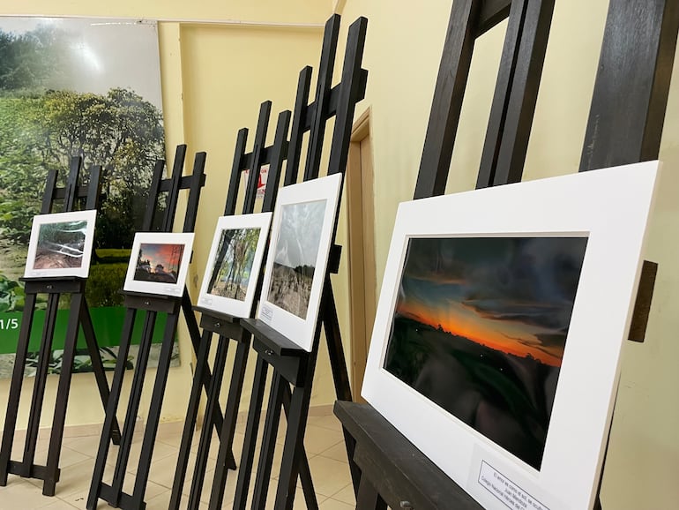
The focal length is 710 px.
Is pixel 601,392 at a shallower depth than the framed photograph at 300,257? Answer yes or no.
yes

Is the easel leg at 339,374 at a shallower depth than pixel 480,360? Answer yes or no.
no

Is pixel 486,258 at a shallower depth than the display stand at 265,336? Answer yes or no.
yes

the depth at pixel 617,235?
approx. 89.0 centimetres

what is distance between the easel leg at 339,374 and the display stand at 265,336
approx. 21.6 centimetres

